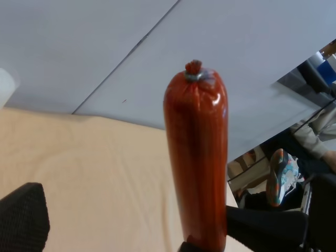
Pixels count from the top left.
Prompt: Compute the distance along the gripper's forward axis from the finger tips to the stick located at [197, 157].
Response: For the fingertips to be even with the stick located at [197, 157], the arm must advance 2.5 centimetres.

